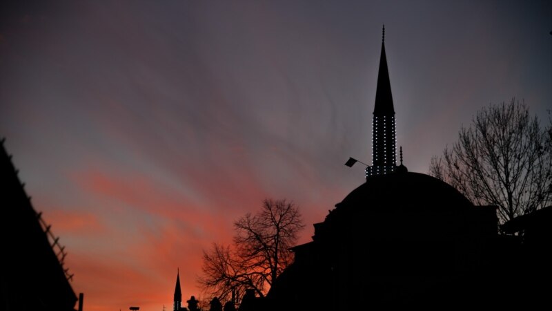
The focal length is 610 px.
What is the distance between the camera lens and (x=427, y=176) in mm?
38406

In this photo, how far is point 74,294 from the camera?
80.9 feet

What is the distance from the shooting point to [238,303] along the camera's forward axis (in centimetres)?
5231

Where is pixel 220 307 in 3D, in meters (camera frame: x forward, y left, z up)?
(48.09, 4.35, -11.90)

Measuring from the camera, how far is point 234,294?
2089 inches

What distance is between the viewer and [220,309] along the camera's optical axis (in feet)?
155

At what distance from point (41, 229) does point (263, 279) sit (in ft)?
129

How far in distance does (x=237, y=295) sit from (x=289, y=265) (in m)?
5.56

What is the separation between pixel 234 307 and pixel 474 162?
835 inches

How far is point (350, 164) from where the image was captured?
49.5 meters

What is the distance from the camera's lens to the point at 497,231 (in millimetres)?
34938

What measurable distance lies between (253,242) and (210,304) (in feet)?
23.5

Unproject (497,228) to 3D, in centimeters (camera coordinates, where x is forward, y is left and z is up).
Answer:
(3528, -1273, -418)

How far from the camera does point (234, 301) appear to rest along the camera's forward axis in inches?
2053

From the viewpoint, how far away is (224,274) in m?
54.4

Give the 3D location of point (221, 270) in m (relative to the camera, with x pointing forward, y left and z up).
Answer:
(54.59, 4.87, -10.20)
